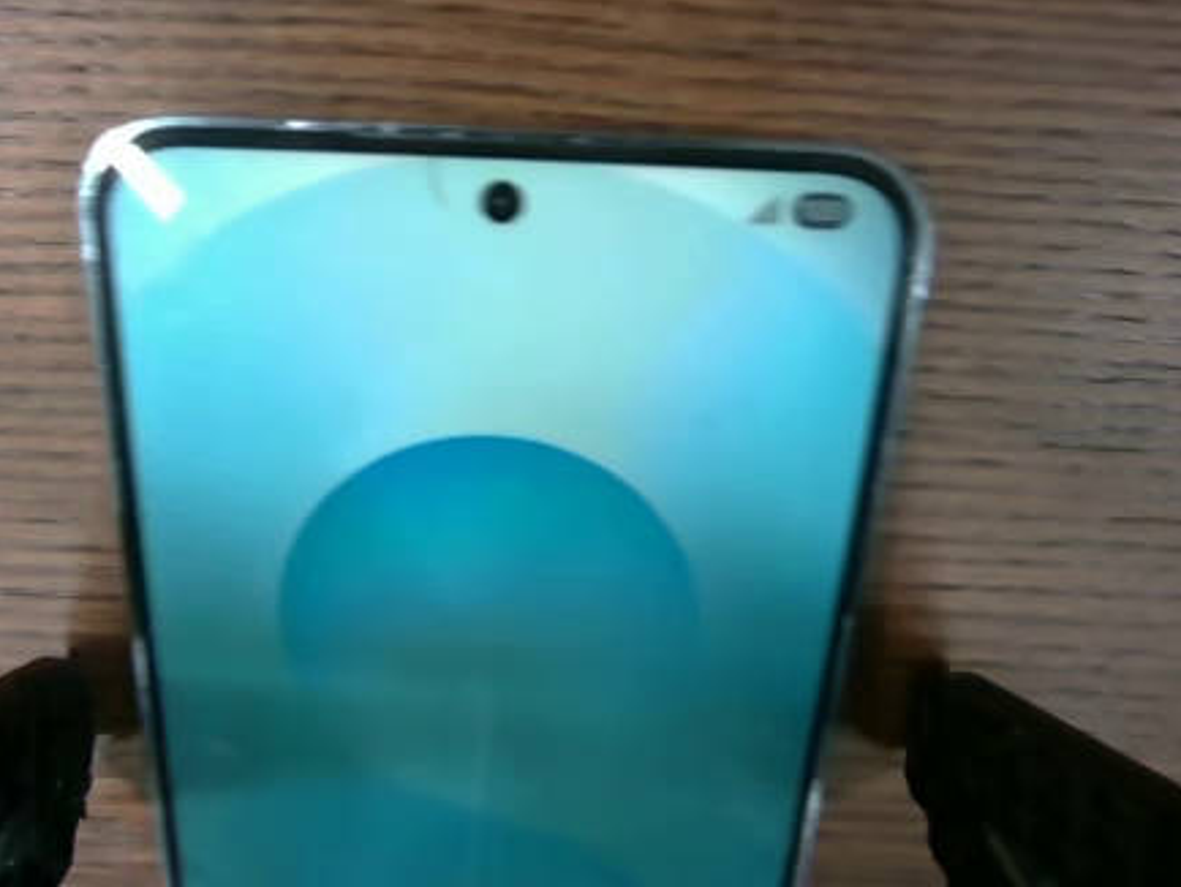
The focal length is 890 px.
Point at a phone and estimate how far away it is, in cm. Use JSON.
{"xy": [504, 357], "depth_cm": 8.5}
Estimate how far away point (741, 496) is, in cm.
9.0
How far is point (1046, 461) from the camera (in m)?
0.092
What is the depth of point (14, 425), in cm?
9.1
